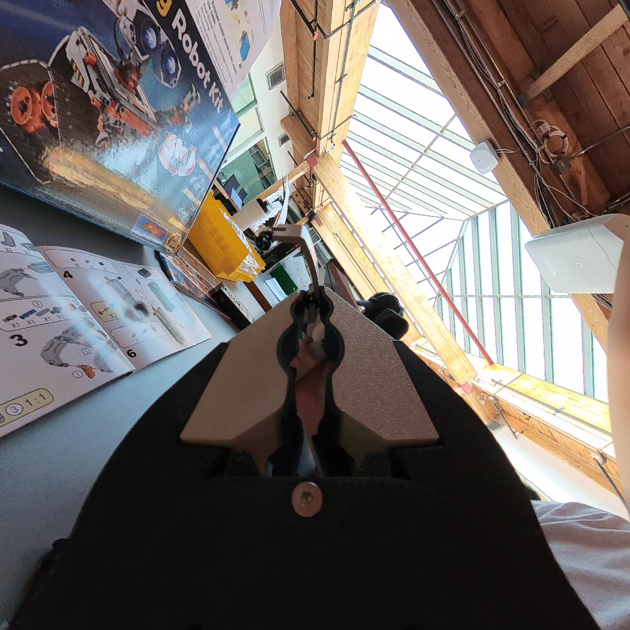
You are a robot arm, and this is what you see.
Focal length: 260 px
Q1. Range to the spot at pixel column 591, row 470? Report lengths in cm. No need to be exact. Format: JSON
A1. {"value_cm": 401}

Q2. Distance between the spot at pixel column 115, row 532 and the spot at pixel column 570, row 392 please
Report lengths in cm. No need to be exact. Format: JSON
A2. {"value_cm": 656}

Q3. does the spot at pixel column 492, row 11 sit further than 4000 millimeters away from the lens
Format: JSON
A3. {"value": false}

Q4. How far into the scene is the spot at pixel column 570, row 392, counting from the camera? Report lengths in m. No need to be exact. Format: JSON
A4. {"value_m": 4.62}

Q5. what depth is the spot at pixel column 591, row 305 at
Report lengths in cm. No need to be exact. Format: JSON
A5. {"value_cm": 243}

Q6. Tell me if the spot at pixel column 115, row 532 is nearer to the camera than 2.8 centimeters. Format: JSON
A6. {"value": false}

